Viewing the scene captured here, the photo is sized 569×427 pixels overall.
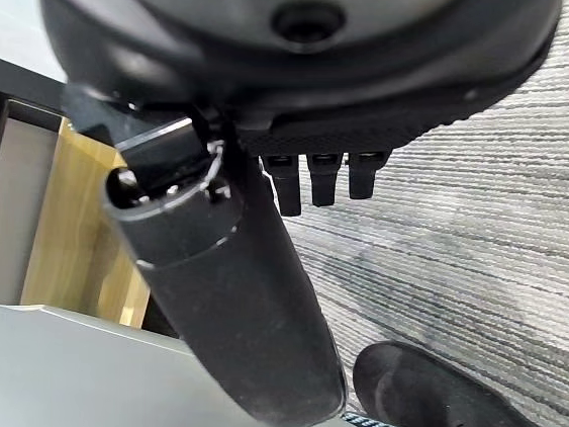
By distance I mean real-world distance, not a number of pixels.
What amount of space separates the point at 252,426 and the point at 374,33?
0.109 metres

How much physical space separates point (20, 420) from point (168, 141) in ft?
0.310

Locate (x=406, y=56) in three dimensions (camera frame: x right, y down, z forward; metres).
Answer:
(0.018, -0.024, 0.047)

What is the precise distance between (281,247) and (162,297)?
1.02 inches

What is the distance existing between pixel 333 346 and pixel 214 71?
0.072m

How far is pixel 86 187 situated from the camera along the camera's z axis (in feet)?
1.887

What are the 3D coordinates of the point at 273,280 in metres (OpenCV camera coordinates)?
(-0.002, 0.014, 0.063)

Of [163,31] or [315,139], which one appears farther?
[315,139]

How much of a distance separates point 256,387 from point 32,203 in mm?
668

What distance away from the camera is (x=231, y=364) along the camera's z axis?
2.70 inches

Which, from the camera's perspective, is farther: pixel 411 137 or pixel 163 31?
pixel 411 137

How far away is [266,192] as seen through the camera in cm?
6.9

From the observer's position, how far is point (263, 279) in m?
0.062

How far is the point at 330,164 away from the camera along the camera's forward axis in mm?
115

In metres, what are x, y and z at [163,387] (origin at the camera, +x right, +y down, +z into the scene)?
(-0.042, 0.059, 0.103)

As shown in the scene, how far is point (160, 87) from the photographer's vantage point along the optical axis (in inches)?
2.03

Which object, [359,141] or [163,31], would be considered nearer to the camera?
[163,31]

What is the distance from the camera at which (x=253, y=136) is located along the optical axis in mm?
64

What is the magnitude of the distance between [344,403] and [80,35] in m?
0.104

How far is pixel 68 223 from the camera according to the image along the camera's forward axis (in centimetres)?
57.0

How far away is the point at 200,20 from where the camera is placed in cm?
4.3
